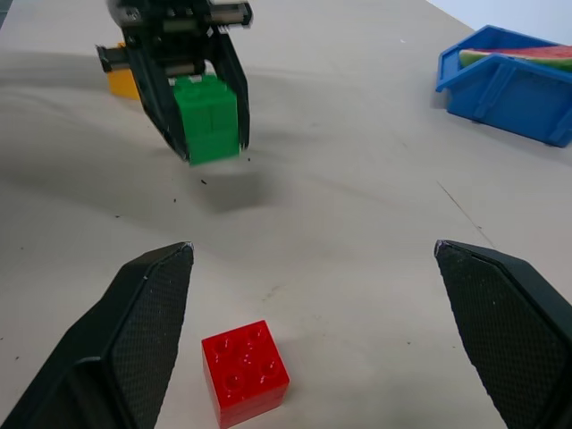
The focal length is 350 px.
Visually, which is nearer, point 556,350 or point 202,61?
point 556,350

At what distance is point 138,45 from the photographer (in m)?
0.197

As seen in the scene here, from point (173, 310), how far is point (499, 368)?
0.240 feet

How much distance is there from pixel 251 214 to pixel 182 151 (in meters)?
0.070

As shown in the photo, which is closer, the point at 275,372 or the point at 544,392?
the point at 544,392

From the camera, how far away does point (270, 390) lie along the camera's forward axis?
0.454 feet

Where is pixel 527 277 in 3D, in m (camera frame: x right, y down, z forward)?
(0.050, 0.013, 0.071)

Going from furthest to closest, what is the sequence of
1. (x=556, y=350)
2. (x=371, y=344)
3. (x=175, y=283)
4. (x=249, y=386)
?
(x=371, y=344), (x=249, y=386), (x=175, y=283), (x=556, y=350)

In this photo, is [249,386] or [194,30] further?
[194,30]

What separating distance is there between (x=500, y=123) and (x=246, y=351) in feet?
1.337

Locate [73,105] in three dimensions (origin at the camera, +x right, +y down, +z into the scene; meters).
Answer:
(-0.182, -0.095, 0.308)

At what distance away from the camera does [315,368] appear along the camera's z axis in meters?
0.175

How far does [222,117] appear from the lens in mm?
193

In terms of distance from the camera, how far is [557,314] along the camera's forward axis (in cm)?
6.2

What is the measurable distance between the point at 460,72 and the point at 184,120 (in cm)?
33.1

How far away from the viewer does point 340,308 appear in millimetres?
202

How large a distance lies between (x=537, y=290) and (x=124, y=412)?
7.9 cm

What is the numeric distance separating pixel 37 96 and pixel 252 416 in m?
0.320

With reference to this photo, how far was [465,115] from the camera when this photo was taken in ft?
1.352

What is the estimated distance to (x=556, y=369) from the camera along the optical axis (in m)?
0.061

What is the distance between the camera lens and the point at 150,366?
0.069 meters

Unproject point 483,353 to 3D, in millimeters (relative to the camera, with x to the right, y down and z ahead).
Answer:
(46, 32, 79)

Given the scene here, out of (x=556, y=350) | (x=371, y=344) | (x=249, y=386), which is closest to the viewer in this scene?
(x=556, y=350)
